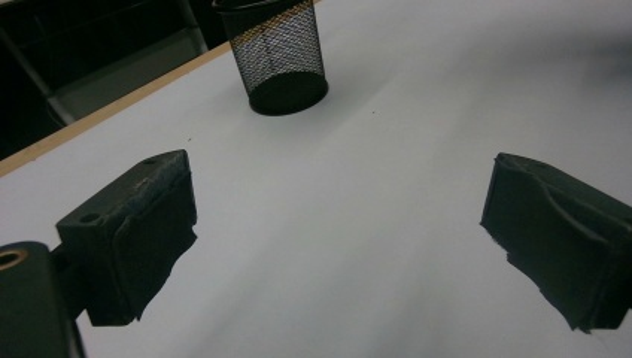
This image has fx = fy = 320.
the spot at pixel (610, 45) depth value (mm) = 311
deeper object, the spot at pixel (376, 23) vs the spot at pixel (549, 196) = spot at pixel (376, 23)
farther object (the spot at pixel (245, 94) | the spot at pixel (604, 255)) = spot at pixel (245, 94)
